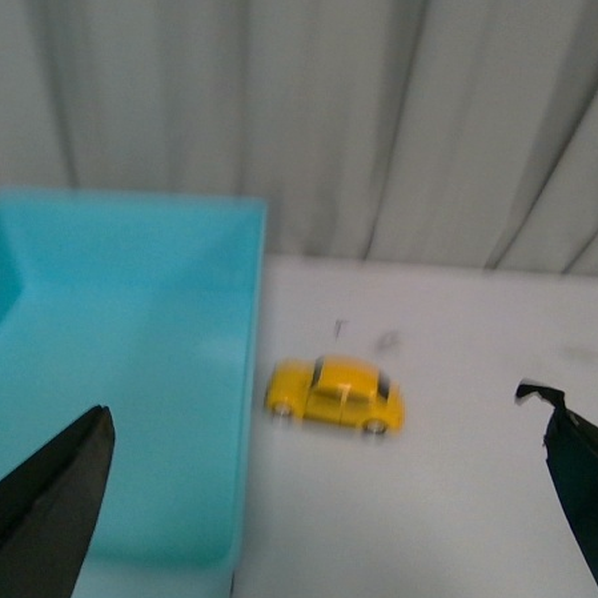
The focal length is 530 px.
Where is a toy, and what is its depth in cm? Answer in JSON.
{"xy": [341, 390], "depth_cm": 38.3}
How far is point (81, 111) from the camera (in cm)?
47.3
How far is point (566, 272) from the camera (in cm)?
58.9
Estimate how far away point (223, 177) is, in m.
0.51
